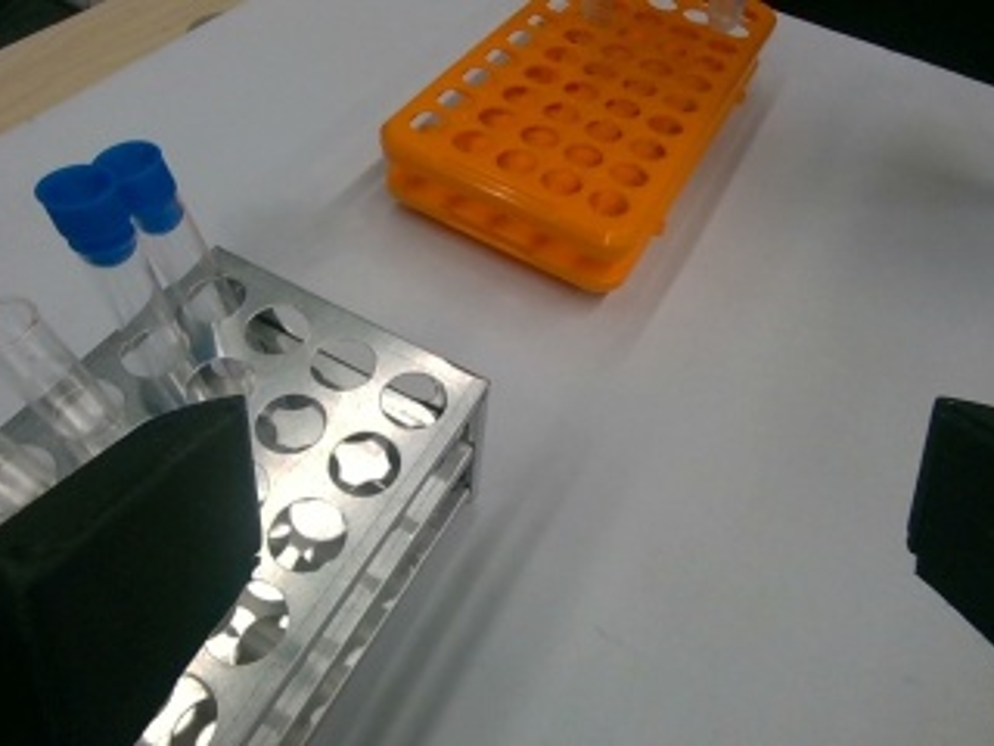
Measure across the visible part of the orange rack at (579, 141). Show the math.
Physical span ≈ 12.7 cm
Opposite edges: (479, 41), (690, 171)
Span in the image = sqrt((690 - 479)^2 + (171 - 41)^2) = 248 px
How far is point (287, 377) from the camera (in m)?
0.19
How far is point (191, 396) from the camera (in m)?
0.18
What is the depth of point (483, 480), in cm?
25.9
